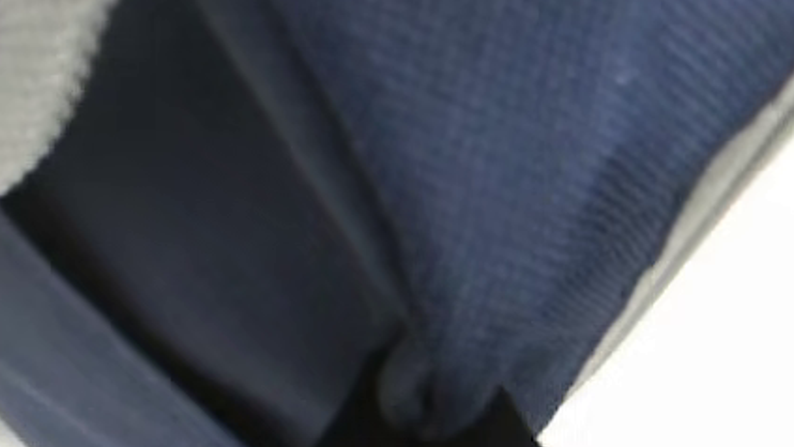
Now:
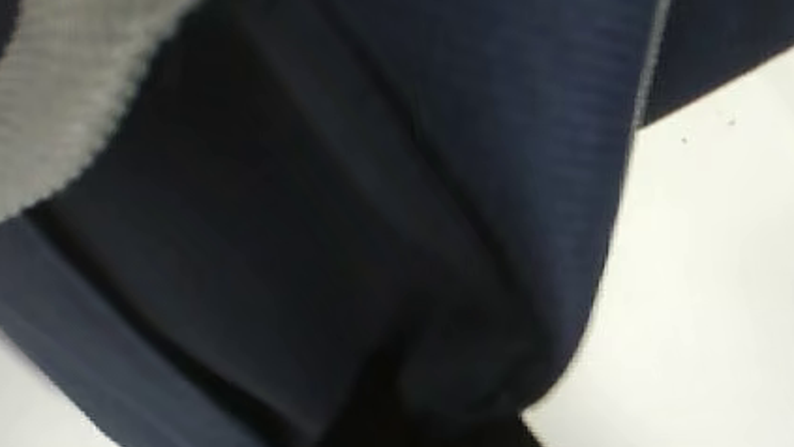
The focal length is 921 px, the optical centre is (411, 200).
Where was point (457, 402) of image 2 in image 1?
on the gripper
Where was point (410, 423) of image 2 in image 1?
on the gripper
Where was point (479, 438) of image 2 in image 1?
on the gripper
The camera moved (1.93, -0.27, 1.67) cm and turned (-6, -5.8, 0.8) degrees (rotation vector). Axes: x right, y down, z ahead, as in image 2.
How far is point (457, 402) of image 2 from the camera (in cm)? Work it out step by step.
Match in image 1: it moves with the camera, so can't triangulate
Depth by eye ≈ 10.2 cm
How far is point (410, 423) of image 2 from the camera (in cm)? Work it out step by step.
Match in image 1: it moves with the camera, so can't triangulate
Depth by eye ≈ 10.4 cm
